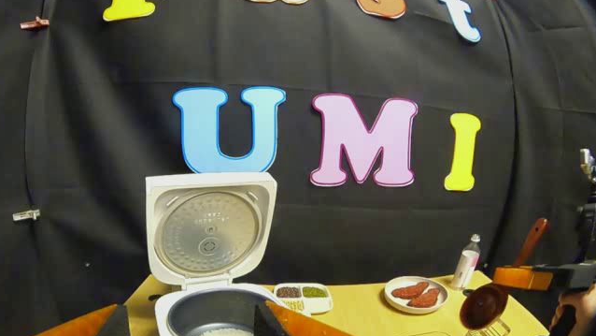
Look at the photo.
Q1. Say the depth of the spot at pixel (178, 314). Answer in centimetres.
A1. 44.0 centimetres

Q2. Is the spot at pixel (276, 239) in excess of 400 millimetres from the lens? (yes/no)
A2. yes

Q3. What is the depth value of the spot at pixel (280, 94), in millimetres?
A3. 846 millimetres

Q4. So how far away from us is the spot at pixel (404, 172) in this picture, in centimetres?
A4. 90.4 centimetres

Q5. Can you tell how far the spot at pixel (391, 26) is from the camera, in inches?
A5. 34.5 inches

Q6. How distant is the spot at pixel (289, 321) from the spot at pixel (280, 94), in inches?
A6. 31.1 inches

